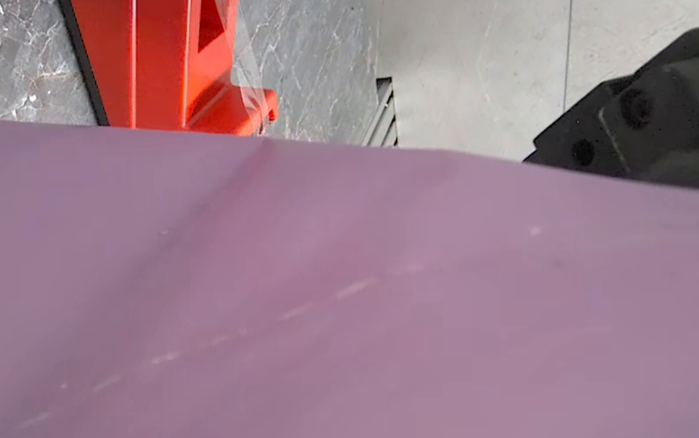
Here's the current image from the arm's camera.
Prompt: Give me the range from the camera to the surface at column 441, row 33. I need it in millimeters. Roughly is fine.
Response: About 732 millimetres from the camera.

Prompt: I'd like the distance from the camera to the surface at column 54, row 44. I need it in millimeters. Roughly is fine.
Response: Approximately 230 millimetres.

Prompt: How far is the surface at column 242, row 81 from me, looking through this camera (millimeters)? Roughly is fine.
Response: Around 403 millimetres.

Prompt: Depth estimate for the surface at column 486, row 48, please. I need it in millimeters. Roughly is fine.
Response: Roughly 734 millimetres from the viewpoint.

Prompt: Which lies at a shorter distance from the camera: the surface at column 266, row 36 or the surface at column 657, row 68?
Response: It looks like the surface at column 657, row 68 is nearer.

